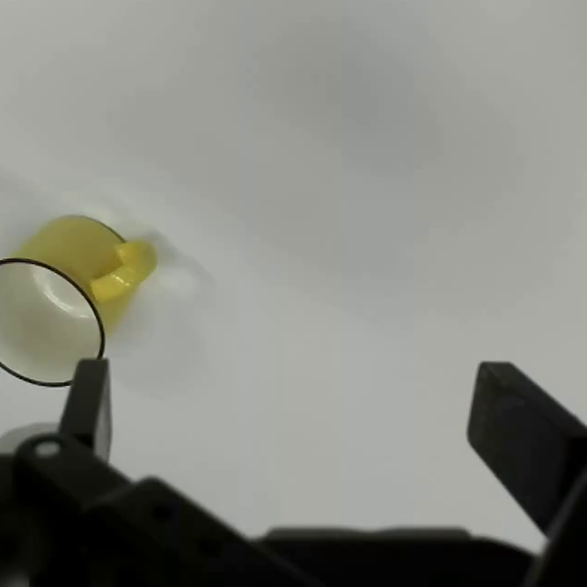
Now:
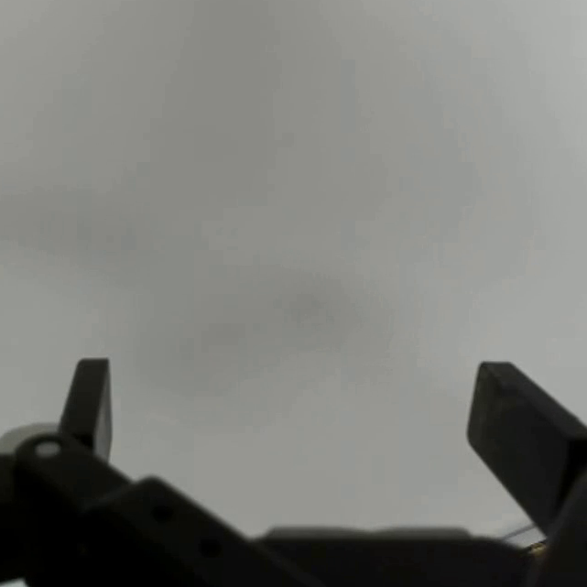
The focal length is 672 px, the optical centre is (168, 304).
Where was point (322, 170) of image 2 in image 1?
[438, 374]
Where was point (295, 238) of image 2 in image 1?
[405, 399]
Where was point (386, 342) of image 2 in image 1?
[430, 468]
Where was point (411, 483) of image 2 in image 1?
hidden
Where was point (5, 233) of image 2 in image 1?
[243, 329]
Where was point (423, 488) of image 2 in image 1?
hidden
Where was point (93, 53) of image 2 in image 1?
[341, 270]
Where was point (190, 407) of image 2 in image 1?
[301, 451]
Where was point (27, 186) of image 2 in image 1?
[269, 313]
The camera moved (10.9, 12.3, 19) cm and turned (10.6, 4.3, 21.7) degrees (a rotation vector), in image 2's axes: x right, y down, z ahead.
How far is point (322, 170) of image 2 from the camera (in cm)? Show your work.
Match in image 1: (438, 374)
Lens distortion: small
With the camera's turn undone = (438, 374) rotated by (-10.6, -4.3, -21.7) degrees = (417, 400)
Parallax in y = 400 - 170 = 230 px
Pixels from centre = 400 - 304 = 96 px
Depth = (focal length * move down - pixels from centre * move ahead) / parallax = (672 * 12.3 - 96 * 19) / 230 = (8265.6 - 1824) / 230 = 6441.6 / 230 = 28.0 cm
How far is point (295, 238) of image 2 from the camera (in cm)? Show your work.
Match in image 1: (405, 399)
Lens distortion: small
With the camera's turn undone = (405, 399) rotated by (-10.6, -4.3, -21.7) degrees = (399, 436)
Parallax in y = 436 - 238 = 198 px
Pixels from centre = 436 - 304 = 132 px
Depth = (focal length * move down - pixels from centre * move ahead) / parallax = (672 * 12.3 - 132 * 19) / 198 = (8265.6 - 2508) / 198 = 5757.6 / 198 = 29.1 cm
